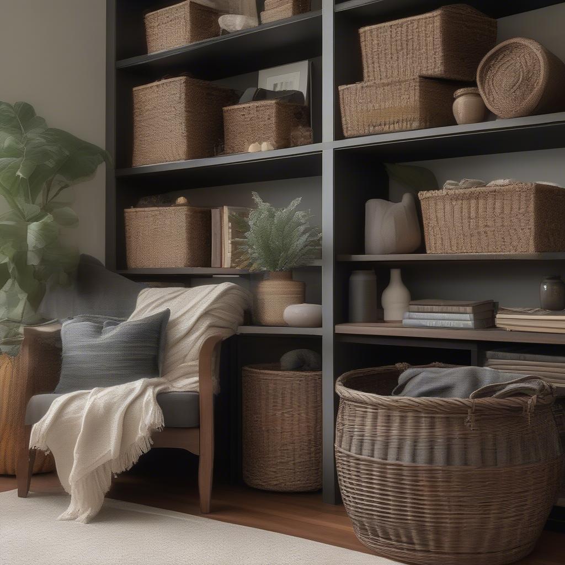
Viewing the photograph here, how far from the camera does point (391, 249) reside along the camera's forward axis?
110 inches

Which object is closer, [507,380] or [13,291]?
[507,380]

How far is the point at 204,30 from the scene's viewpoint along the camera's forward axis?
333cm

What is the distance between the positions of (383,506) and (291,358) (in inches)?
37.0

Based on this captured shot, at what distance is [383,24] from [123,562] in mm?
2067

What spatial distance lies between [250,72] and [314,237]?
107 centimetres

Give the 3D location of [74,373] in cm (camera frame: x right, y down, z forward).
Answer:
(-78, 34, 271)

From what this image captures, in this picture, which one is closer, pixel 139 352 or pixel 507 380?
pixel 507 380

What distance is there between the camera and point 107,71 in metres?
3.62

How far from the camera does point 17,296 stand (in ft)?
9.93

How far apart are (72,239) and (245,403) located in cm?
124

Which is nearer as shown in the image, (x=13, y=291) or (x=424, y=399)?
(x=424, y=399)

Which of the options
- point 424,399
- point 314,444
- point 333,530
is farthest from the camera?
point 314,444

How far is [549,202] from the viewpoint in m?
2.46

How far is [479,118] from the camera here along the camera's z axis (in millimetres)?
2541

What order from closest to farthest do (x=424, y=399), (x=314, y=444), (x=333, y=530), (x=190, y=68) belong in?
(x=424, y=399), (x=333, y=530), (x=314, y=444), (x=190, y=68)

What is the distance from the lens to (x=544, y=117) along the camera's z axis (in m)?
2.34

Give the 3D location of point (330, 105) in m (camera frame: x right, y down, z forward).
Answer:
(0.19, -0.69, 2.81)

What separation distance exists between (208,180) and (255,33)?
0.81 metres

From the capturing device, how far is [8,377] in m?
3.06

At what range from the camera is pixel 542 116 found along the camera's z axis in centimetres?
235

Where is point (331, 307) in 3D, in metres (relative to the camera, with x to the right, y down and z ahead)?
(0.19, 0.10, 2.76)

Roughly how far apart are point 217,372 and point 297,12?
1.53m
